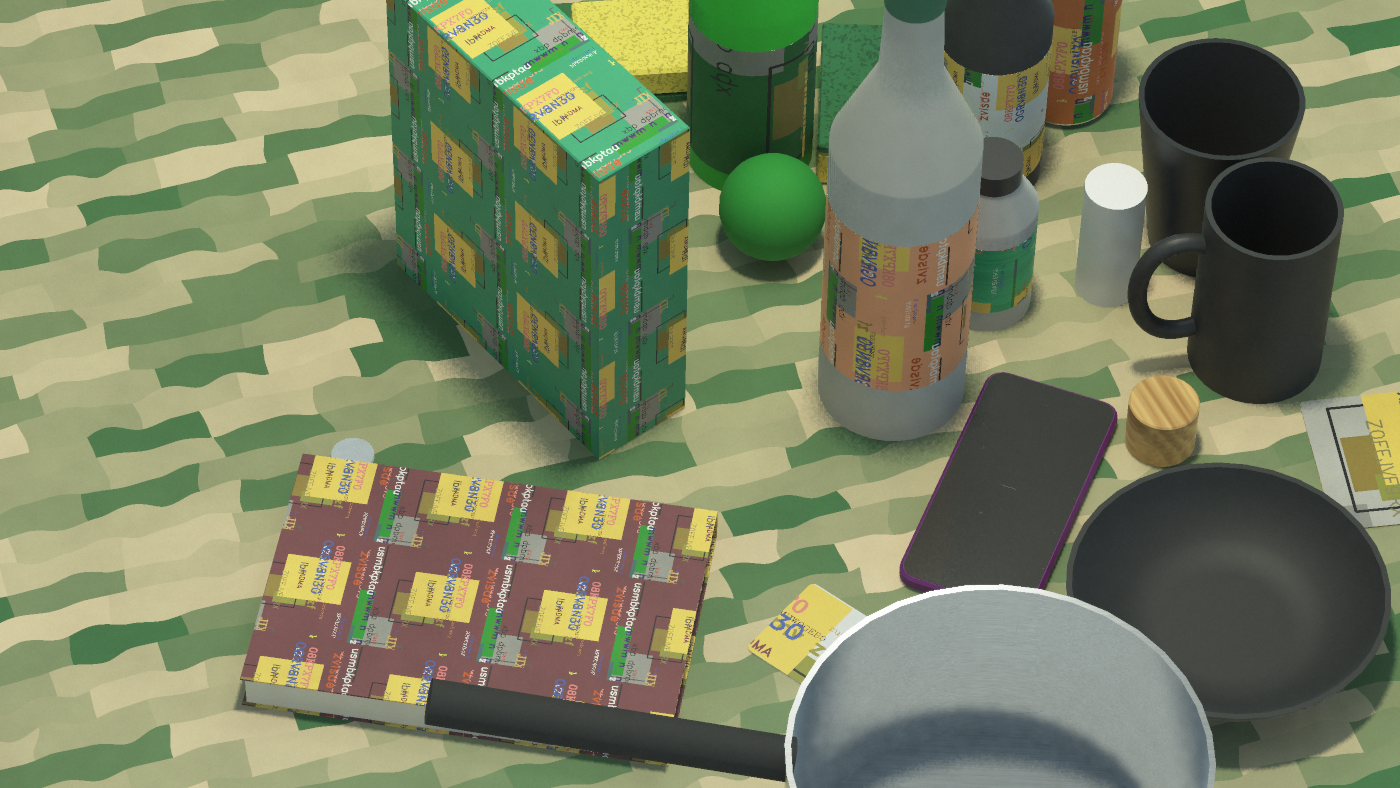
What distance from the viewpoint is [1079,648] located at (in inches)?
102.05

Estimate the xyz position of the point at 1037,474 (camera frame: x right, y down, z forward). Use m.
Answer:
(0.172, 0.041, 2.759)

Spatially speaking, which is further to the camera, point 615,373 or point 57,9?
point 57,9

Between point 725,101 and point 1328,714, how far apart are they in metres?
0.460

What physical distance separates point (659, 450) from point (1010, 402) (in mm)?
183

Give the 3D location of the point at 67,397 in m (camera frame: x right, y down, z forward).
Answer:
(-0.326, 0.002, 2.794)

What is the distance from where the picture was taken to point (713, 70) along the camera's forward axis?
282.6 cm

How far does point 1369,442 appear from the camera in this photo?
278.5 cm

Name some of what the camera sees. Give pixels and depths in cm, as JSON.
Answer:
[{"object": "coin", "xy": [354, 450], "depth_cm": 277.1}, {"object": "bowl", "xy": [1238, 584], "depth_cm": 272.0}]

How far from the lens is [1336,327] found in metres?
2.836

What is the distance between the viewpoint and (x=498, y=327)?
2790 mm

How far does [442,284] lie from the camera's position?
2.820 meters

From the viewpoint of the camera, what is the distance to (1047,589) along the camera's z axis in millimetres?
2722

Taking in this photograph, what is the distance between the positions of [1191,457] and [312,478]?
17.70 inches

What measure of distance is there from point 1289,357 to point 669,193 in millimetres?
348

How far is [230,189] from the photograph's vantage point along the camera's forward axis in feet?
9.475
